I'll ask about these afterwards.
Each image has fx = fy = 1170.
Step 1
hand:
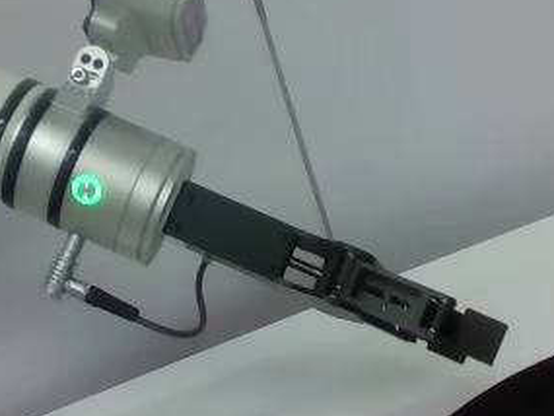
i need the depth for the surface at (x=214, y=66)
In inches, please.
30.7 in
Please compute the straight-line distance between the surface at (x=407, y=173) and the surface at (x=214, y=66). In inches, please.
6.2 in
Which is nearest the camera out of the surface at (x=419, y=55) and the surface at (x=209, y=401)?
the surface at (x=209, y=401)
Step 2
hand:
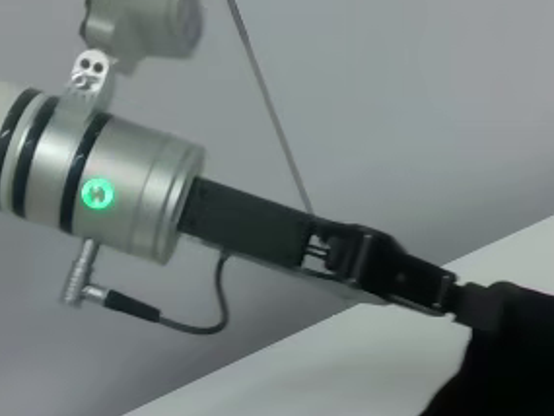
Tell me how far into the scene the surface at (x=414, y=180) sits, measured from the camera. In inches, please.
32.9 in
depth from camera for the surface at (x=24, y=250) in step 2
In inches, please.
29.6 in
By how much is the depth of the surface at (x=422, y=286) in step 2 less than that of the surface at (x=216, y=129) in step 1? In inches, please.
10.7 in
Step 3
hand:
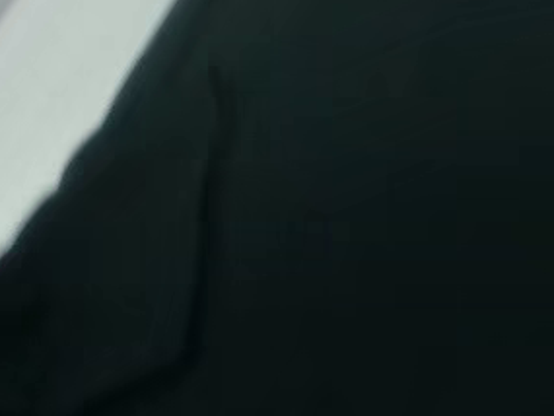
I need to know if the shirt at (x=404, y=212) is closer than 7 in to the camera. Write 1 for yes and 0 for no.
0
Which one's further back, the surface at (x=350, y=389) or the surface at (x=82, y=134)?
the surface at (x=82, y=134)
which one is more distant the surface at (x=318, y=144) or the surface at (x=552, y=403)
the surface at (x=318, y=144)
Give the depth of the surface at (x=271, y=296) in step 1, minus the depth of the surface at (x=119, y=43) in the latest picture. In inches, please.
4.7 in
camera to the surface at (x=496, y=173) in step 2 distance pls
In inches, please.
33.3 in
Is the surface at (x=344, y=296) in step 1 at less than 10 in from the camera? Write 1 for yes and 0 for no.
0
